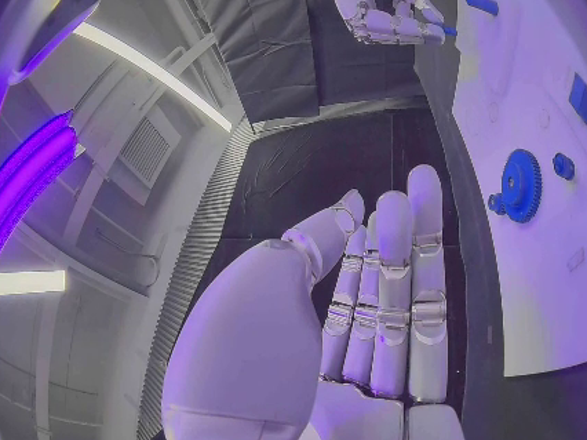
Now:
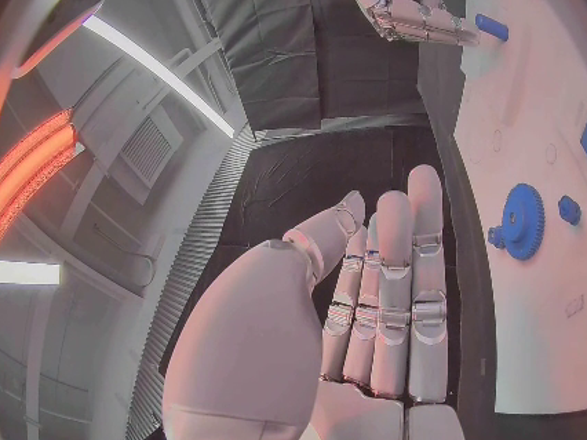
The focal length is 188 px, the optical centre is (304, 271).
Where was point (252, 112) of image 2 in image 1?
[249, 104]
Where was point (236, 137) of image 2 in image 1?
[234, 130]
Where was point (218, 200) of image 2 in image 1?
[219, 195]
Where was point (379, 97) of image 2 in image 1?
[376, 81]
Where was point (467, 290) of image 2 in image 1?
[471, 262]
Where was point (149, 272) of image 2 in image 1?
[153, 271]
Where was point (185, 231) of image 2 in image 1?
[187, 227]
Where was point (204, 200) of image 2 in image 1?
[205, 196]
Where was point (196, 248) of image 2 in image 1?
[199, 244]
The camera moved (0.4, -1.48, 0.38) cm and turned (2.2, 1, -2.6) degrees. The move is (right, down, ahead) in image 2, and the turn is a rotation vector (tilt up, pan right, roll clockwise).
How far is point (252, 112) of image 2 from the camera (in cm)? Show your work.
In image 1: (249, 104)
Lens distortion: too large to triangulate
Estimated depth ~ 111.5 cm
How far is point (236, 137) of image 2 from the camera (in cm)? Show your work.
In image 1: (234, 130)
Lens distortion: too large to triangulate
Estimated depth ~ 162.5 cm
